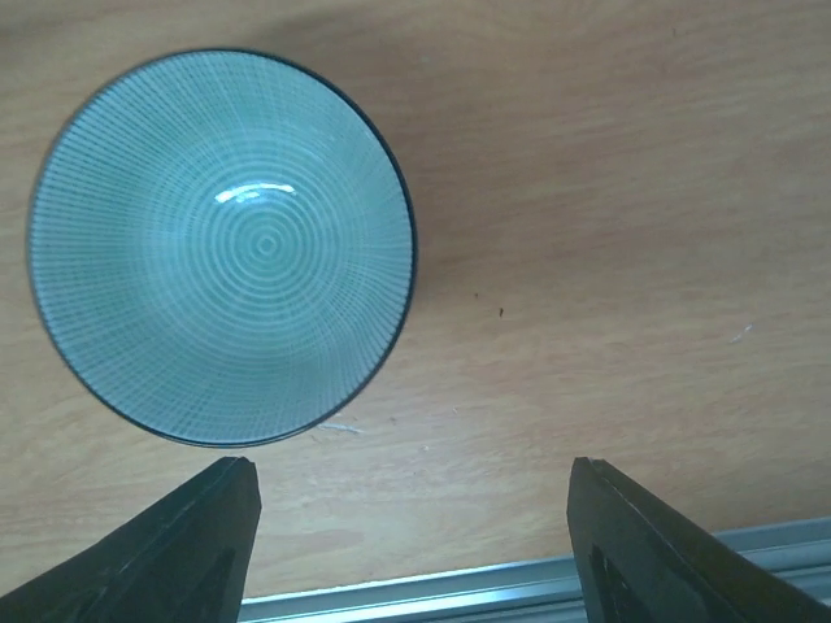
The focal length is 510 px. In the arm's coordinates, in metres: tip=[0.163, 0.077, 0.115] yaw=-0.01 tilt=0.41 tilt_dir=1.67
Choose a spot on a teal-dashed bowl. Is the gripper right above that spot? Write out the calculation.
Teal-dashed bowl: pixel (223, 226)
Going straight down, the gripper lands at: (428, 381)
Offset right in the picture ≈ -0.078 m
Offset up in the picture ≈ 0.059 m
Picture right, in the arm's axes = (cos(yaw), sin(yaw)) = (cos(-0.01), sin(-0.01)) = (1.000, -0.010)
Picture up, in the arm's axes = (-sin(yaw), cos(yaw)) = (0.010, 1.000)
Move = offset right × picture right + offset up × picture up = -0.078 × (1.000, -0.010) + 0.059 × (0.010, 1.000) = (-0.077, 0.060) m
Target = tip + move = (0.163, 0.077) + (-0.077, 0.060) = (0.086, 0.137) m
Distance to move = √((-0.077)² + 0.060²) = 0.098 m
Lined up (within 0.02 m)? 0.098 ≥ 0.02, so no
